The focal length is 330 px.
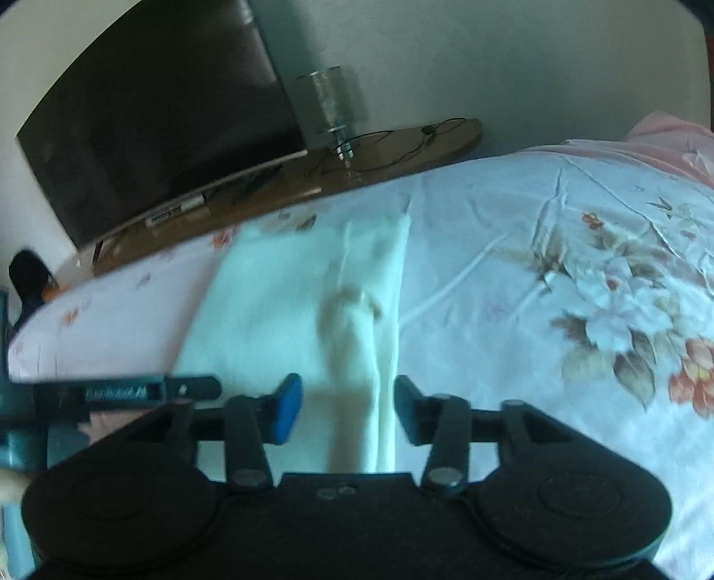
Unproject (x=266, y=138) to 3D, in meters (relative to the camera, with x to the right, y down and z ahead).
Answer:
(-0.223, -0.447, 0.812)

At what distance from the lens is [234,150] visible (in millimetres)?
838

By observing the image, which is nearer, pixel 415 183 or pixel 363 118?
pixel 415 183

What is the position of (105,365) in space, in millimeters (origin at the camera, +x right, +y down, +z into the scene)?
(-298, 79, 321)

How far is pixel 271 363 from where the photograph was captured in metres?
0.22

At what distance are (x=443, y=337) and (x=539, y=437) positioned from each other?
0.513 ft

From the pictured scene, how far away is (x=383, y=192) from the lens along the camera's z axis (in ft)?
1.43

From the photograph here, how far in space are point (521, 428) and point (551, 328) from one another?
0.532 feet

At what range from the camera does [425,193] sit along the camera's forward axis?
0.40 m

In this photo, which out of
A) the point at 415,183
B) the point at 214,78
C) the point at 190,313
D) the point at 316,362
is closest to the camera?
the point at 316,362

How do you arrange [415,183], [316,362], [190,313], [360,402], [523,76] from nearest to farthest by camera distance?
[360,402] → [316,362] → [190,313] → [415,183] → [523,76]

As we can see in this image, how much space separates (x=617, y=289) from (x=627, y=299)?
13mm

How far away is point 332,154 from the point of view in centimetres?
94.0

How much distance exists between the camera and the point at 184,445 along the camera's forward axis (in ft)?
0.22

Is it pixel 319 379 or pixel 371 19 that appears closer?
pixel 319 379

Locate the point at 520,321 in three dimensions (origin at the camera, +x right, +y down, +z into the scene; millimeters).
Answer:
(124, 14, 213)

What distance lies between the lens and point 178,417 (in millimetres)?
77

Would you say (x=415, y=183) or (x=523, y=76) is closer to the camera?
(x=415, y=183)

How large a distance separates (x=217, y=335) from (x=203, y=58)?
0.83m

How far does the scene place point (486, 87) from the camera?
84.0 centimetres

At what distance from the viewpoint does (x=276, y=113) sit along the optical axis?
0.76 m

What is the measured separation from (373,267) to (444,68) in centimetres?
96.0

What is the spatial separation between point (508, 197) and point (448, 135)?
587 mm
